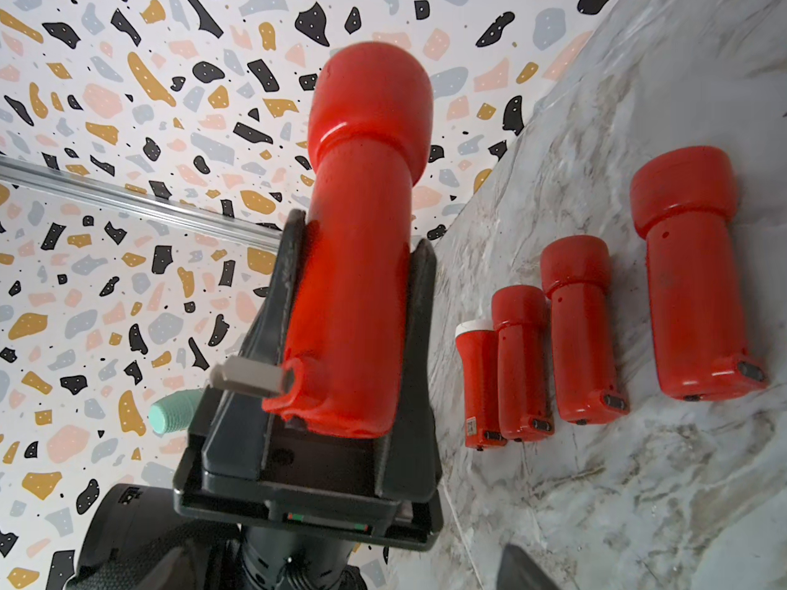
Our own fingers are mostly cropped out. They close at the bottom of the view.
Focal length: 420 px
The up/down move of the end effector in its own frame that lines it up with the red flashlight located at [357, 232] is 0.057m up.
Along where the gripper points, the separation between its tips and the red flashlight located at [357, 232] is 0.060m.
